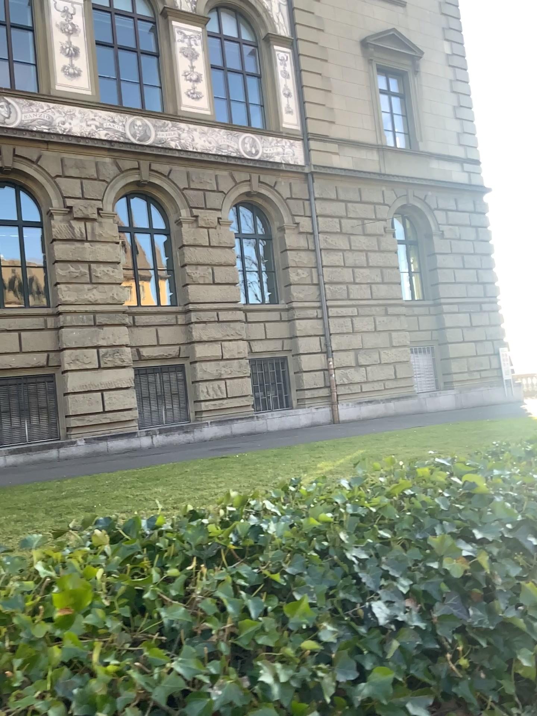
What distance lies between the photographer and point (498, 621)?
121 centimetres

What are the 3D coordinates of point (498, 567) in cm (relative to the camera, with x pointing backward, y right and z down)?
(-132, 52, 49)

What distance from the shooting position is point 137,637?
3.48ft

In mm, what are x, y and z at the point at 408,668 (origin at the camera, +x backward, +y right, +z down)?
(-1072, 256, 577)

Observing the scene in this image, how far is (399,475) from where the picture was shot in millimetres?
1790

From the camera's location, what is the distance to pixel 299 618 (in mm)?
1102

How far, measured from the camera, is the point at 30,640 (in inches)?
40.2

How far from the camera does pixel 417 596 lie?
4.04 ft

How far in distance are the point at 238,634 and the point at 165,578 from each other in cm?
23

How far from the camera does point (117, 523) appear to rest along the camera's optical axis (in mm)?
1500

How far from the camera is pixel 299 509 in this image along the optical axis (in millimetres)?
1551

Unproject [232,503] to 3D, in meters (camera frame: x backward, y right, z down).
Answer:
(-1.56, -0.09, 0.40)

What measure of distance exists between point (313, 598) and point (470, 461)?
101 cm

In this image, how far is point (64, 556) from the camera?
1262mm

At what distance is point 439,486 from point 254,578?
68cm
